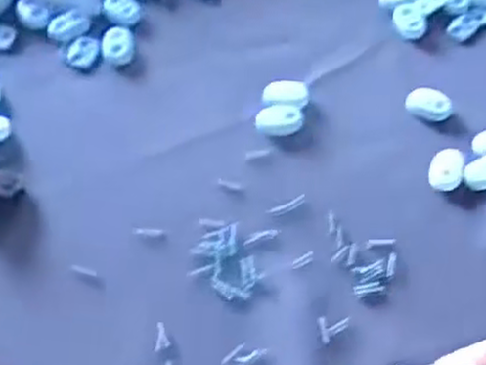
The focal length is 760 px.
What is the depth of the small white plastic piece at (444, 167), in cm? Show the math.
Opposite edges: (446, 148), (446, 192)
True size ≈ 2.1 cm
Size in the image = 192 − 148 = 44 px
Depth = focal length × true size / size in the image = 760 × 2.1 / 44 = 36.3 cm
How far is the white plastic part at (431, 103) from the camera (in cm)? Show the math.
Opposite edges: (404, 105), (452, 105)
True size ≈ 2.4 cm
Size in the image = 452 − 404 = 48 px
Depth = focal length × true size / size in the image = 760 × 2.4 / 48 = 38.0 cm
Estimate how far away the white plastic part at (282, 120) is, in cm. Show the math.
Opposite edges: (254, 120), (305, 120)
True size ≈ 2.5 cm
Size in the image = 305 − 254 = 51 px
Depth = focal length × true size / size in the image = 760 × 2.5 / 51 = 37.3 cm
